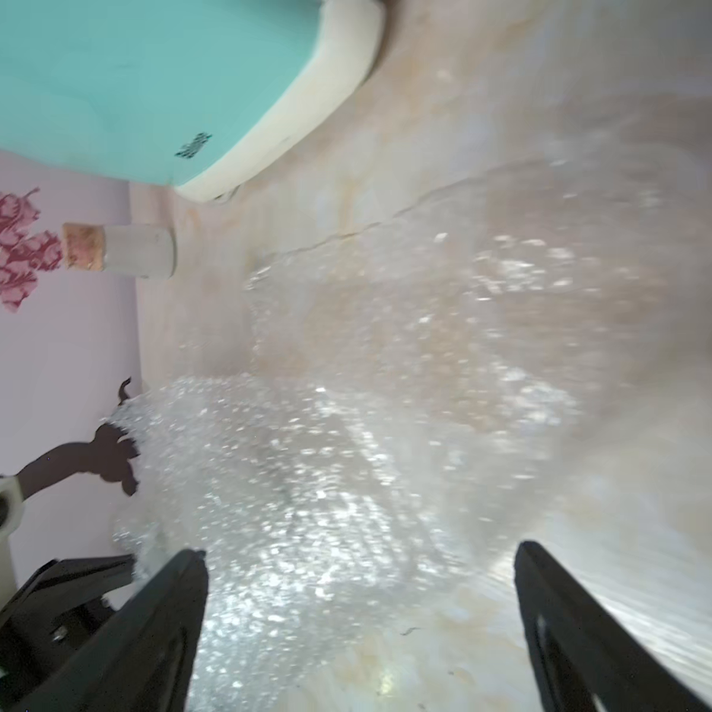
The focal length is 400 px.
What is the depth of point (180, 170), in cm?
31.7
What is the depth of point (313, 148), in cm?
27.2
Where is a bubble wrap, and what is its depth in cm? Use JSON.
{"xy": [458, 334], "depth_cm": 18.8}
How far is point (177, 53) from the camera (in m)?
0.191
